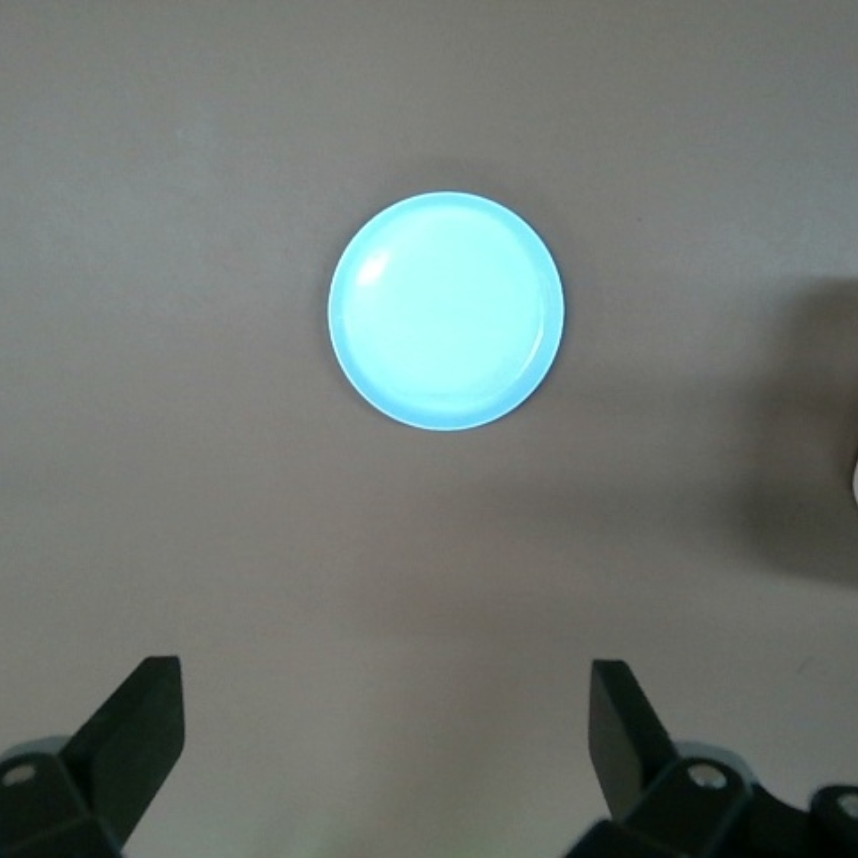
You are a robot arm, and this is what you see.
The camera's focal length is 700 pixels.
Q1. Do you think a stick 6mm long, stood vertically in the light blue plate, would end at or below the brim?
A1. yep

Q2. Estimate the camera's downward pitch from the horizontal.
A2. about 80°

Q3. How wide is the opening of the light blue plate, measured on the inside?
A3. about 174mm

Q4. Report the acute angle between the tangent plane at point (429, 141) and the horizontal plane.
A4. about 0°

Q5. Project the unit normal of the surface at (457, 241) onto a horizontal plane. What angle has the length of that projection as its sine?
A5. about 4°

